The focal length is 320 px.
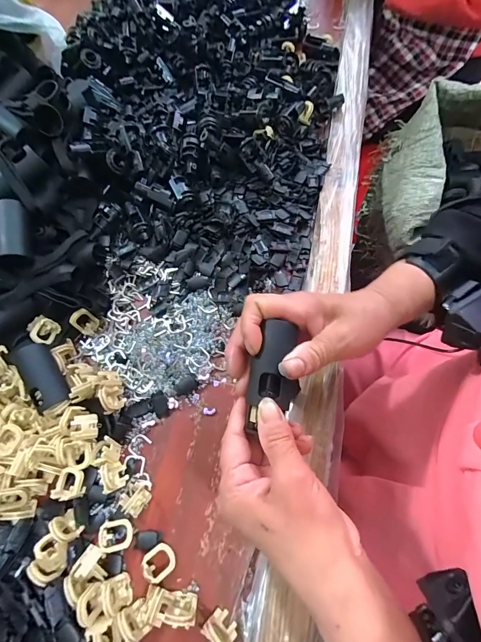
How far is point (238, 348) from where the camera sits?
24.3 cm

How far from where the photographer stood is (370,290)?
9.91 inches

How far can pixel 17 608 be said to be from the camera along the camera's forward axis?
0.233m

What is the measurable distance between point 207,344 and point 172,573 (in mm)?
192

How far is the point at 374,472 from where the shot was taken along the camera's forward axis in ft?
1.103

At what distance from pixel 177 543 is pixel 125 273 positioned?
0.272m

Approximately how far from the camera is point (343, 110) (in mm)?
458

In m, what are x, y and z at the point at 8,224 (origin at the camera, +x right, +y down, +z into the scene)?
(-0.223, -0.093, 0.313)

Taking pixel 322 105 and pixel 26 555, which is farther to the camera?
pixel 322 105

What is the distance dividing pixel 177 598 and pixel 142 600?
1.13 inches

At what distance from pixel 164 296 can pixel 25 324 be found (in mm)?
143

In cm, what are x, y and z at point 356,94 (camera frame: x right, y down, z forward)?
(16.8, -32.7, 46.9)

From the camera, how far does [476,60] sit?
56.2 cm

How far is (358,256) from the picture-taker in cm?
47.5

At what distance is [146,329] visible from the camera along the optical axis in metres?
0.343

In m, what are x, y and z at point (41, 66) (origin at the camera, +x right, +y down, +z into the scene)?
(-0.296, -0.378, 0.481)

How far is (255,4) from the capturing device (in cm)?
53.3

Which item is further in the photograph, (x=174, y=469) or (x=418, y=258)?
(x=174, y=469)

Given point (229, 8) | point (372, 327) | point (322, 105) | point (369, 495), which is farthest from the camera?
point (229, 8)

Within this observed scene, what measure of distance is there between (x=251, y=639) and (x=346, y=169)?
473 mm

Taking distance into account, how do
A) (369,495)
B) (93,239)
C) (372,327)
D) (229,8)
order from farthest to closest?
(229,8)
(93,239)
(369,495)
(372,327)

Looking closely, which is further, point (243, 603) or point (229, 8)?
point (229, 8)

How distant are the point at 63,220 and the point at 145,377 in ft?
0.684
